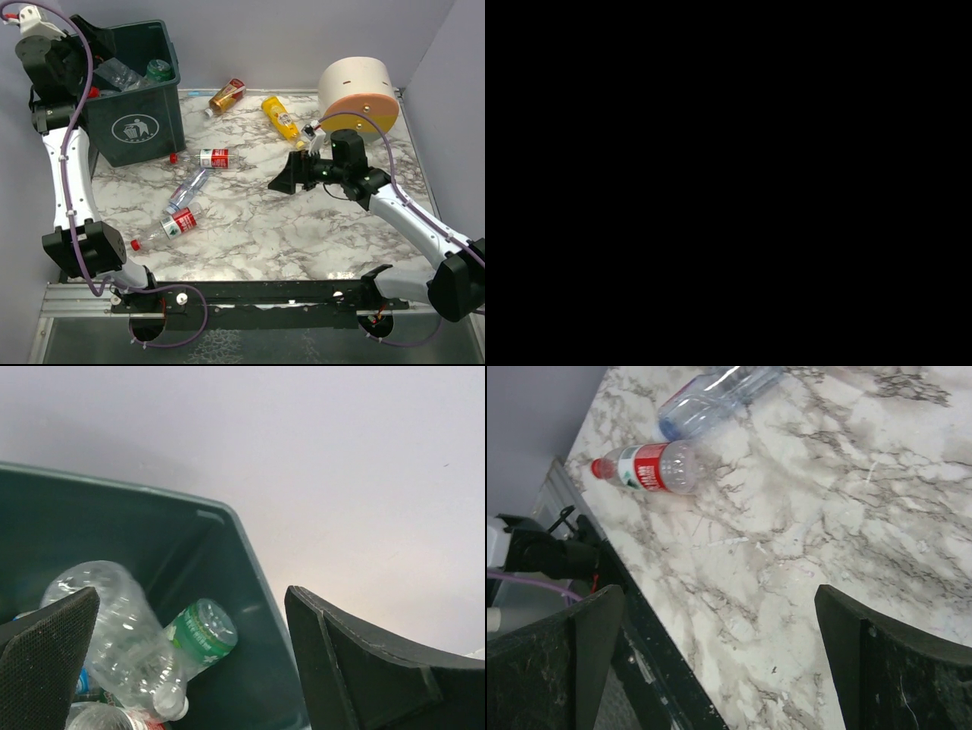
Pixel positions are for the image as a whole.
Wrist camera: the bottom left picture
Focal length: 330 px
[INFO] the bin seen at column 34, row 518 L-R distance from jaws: left by 6.6 in
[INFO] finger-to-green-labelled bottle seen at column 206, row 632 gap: 7.4 in
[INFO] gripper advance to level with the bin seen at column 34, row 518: 6.4 in
